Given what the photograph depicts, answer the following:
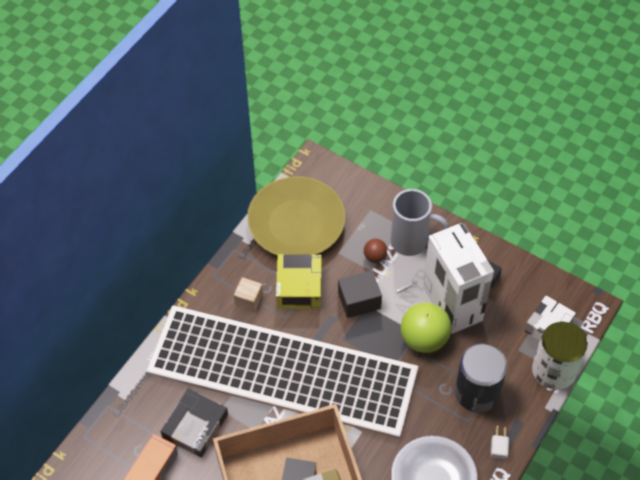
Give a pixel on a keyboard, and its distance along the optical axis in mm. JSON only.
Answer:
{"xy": [283, 370], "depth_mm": 1975}

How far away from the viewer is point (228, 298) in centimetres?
206.9

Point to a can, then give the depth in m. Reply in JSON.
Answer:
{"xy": [480, 377], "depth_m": 1.862}

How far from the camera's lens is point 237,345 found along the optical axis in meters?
2.004

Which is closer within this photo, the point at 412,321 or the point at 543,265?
the point at 412,321

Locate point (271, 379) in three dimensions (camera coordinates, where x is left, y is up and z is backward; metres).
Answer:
(0.080, -0.231, -1.966)

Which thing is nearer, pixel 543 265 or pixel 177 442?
pixel 177 442

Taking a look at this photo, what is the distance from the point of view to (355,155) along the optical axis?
123.90 inches

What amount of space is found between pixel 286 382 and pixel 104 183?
444 mm

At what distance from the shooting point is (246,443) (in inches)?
74.37

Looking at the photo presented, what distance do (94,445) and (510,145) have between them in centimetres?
162.2

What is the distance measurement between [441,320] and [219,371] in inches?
14.86

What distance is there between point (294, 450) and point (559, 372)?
0.444m

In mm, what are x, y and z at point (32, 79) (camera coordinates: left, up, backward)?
(798, 445, -3297)

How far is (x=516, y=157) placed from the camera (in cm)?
313.9

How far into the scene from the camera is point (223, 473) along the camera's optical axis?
71.55 inches

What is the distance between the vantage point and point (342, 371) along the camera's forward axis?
6.481 feet

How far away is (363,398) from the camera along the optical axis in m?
1.949

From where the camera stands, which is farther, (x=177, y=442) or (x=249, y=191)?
(x=249, y=191)
